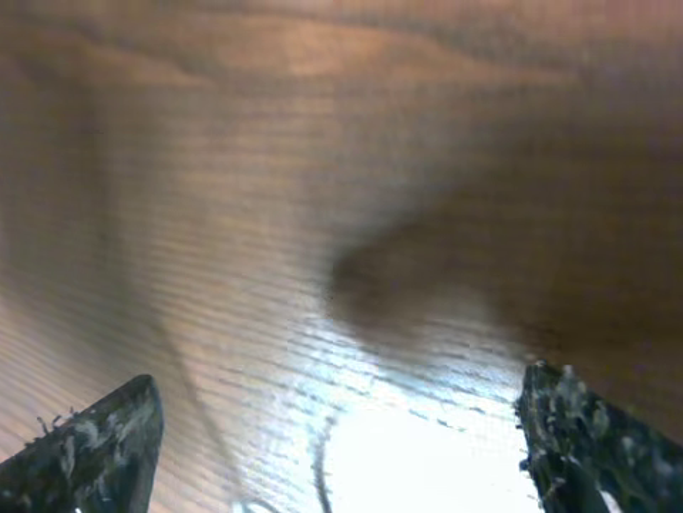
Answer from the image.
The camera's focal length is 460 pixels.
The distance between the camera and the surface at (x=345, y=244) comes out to 0.123 m.
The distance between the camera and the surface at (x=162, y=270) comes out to 0.153 m.
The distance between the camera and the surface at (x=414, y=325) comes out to 0.116 m.
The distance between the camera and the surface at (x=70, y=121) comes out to 0.170 m.
